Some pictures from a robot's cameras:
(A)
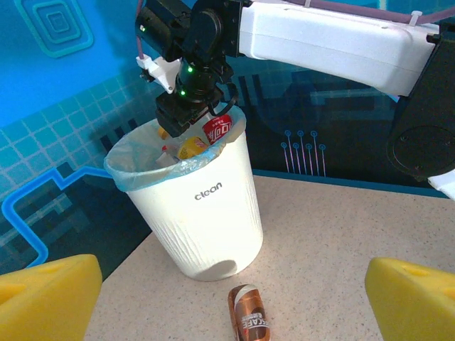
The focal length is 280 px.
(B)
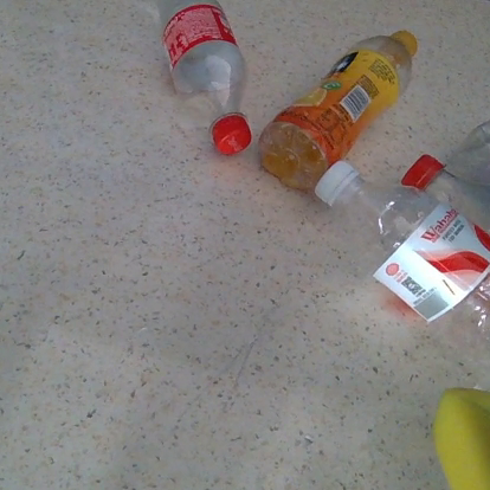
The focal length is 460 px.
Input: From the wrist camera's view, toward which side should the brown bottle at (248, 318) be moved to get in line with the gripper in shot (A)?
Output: left
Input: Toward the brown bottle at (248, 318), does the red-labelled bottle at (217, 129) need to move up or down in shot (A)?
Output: down
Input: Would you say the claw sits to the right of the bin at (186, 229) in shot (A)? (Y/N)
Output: Y
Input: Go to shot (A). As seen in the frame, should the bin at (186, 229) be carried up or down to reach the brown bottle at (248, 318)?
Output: down
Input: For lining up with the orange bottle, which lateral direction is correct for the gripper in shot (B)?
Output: right
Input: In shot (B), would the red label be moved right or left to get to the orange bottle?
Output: right
